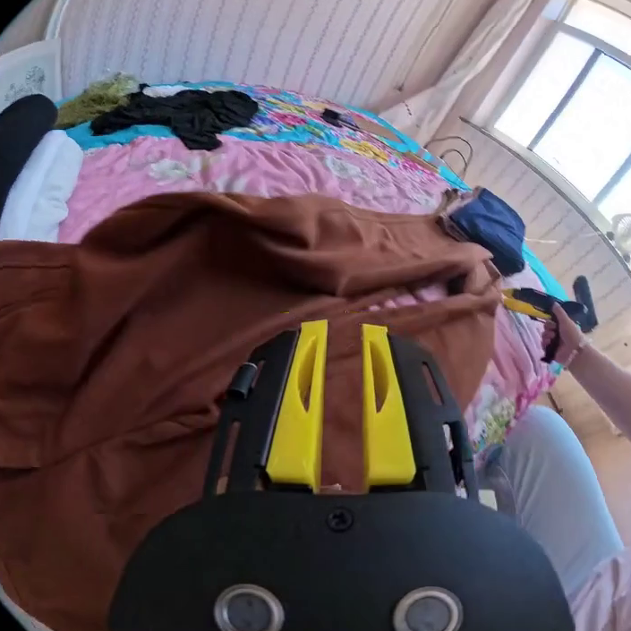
Depth estimate for pixel (535, 132), please. In millimetres, please. 1148 mm
Distance of pixel (539, 154) from the lens in millimetres? 1190 mm
Need the camera-distance difference: pixel (349, 132) minus pixel (365, 192). In millimetres, please. 402 mm
In this picture, how far from the camera is pixel (472, 195) in millimetres? 748 mm
